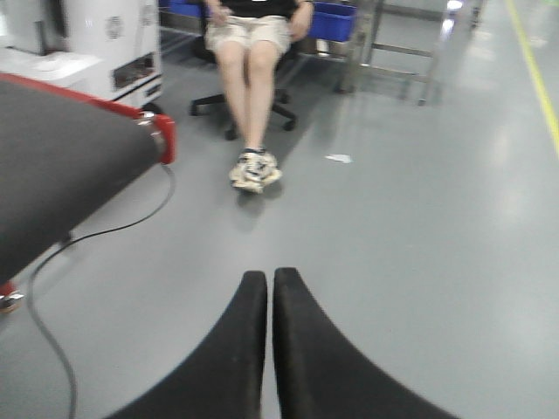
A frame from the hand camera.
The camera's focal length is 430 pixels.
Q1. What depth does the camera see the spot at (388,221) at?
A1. 6.1 feet

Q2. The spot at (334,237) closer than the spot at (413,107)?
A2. yes

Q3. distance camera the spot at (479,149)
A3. 8.0 feet

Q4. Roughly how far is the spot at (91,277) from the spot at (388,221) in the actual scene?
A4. 3.9 feet

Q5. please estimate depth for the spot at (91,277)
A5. 4.9 feet

